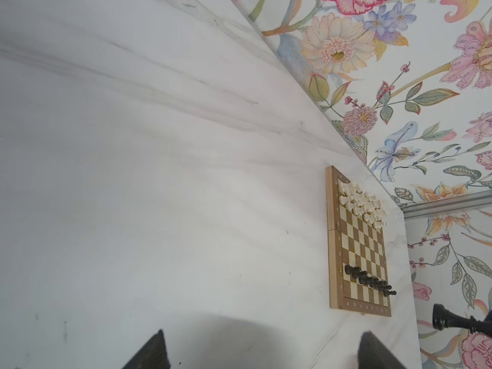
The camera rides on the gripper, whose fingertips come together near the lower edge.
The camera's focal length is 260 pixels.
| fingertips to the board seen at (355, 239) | 17.5 in |
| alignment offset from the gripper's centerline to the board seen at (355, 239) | right by 7.2 in and down by 7.7 in |
